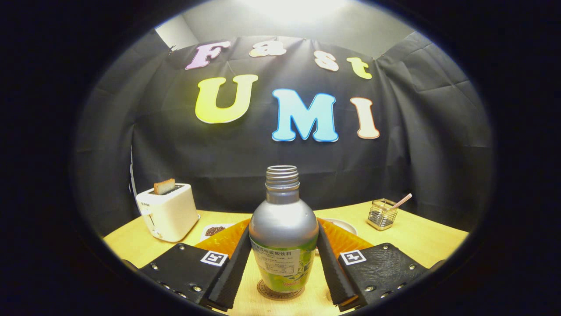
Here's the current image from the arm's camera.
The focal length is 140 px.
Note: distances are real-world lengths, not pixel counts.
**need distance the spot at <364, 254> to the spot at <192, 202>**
51.6 cm

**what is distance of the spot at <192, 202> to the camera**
41.1 cm

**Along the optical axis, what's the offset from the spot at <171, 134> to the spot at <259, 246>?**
-41.5 cm

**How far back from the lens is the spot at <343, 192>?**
67.6 cm

